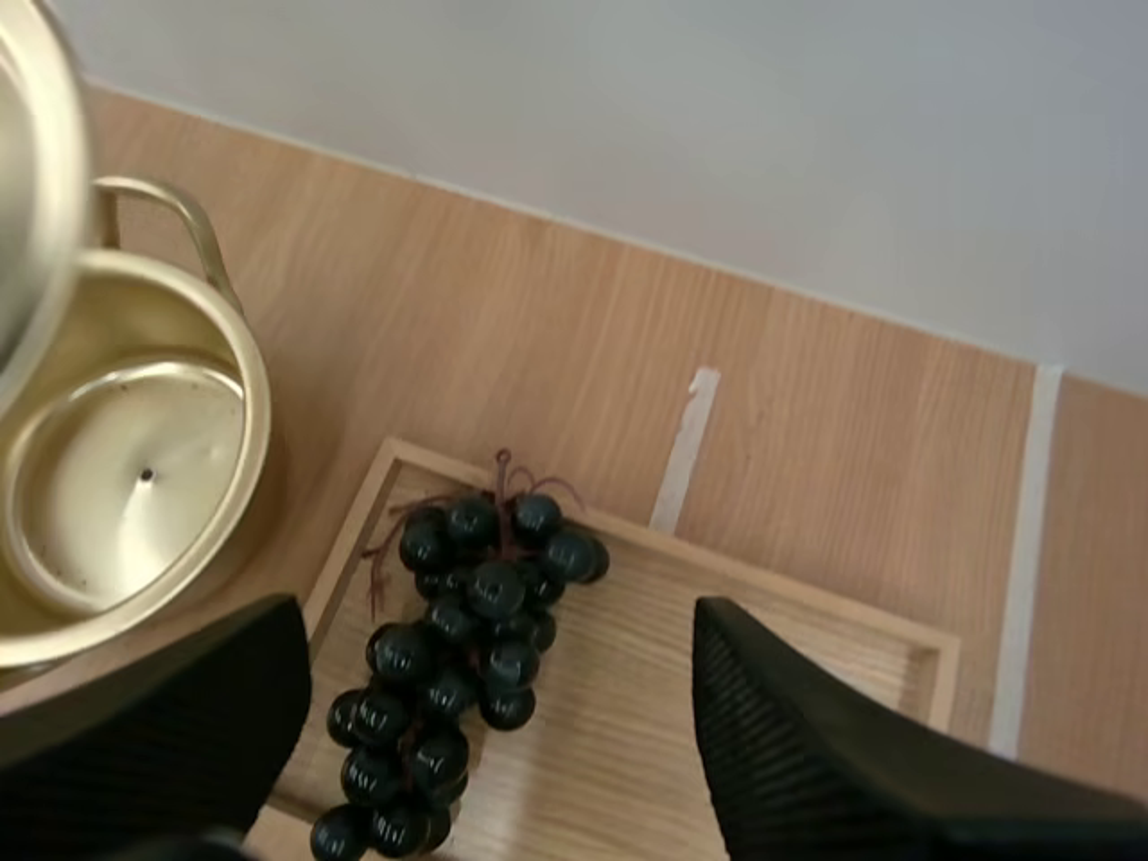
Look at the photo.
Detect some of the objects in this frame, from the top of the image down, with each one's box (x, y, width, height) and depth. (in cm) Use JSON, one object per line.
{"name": "gold pot lid", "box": [0, 0, 91, 416], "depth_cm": 16.6}
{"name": "gold metal pot", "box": [0, 178, 271, 493], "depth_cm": 32.8}
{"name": "wooden tray", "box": [249, 439, 711, 422], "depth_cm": 28.3}
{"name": "dark grape bunch", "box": [310, 452, 300, 409], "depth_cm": 25.2}

